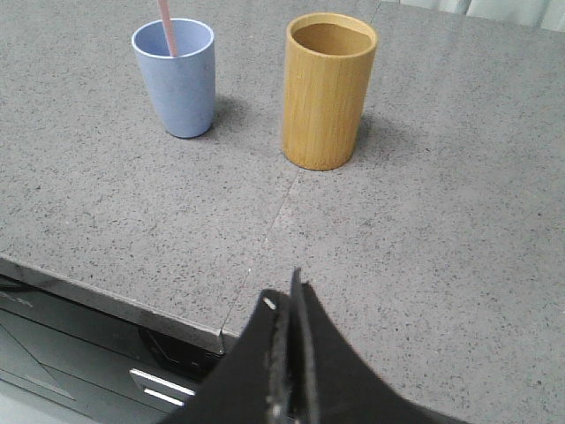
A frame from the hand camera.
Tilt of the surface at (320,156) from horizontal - 90°
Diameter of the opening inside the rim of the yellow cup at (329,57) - 8 cm
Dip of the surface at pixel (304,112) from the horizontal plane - 89°
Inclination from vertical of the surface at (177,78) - 6°
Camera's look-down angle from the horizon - 49°
